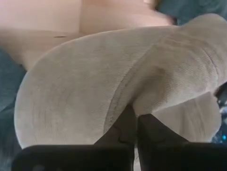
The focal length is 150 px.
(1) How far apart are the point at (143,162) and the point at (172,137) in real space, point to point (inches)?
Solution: Around 1.0 in
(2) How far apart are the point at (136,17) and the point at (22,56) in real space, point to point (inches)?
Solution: Around 5.8 in
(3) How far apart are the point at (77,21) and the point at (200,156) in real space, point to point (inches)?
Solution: Around 7.0 in
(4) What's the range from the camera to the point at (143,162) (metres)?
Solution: Around 0.078 m
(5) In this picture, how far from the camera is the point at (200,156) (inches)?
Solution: Around 1.4 in
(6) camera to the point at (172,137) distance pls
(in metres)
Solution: Around 0.063 m
